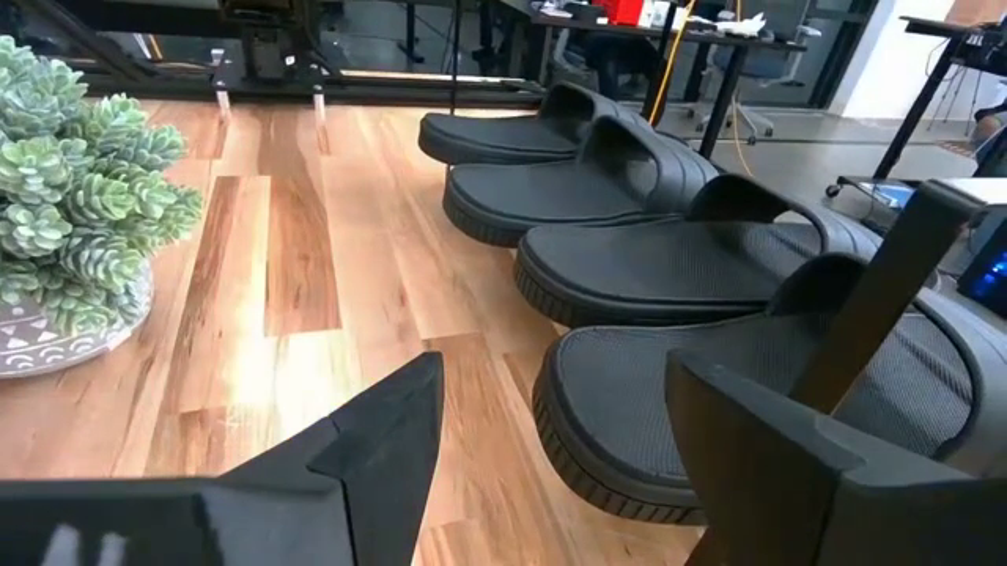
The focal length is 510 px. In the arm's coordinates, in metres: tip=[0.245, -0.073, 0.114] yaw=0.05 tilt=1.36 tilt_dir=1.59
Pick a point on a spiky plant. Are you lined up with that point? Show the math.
Spiky plant: at (92, 206)
Going straight down, the gripper lands: below the image
Gap right in the image ≈ -0.180 m
Gap up in the image ≈ 0.108 m
Image right, in the arm's axes = (cos(yaw), sin(yaw)) = (cos(0.05), sin(0.05)) = (0.999, 0.050)
Image up, in the arm's axes = (-sin(yaw), cos(yaw)) = (-0.050, 0.999)
Move = gap right × image right + gap up × image up = -0.180 × (0.999, 0.050) + 0.108 × (-0.050, 0.999) = (-0.185, 0.099) m
Target = tip + move = (0.245, -0.073) + (-0.185, 0.099) = (0.060, 0.026) m
Length of the move = √((-0.185)² + 0.099²) = 0.210 m
Lined up (within 0.02 m)? 0.210 ≥ 0.02, so no
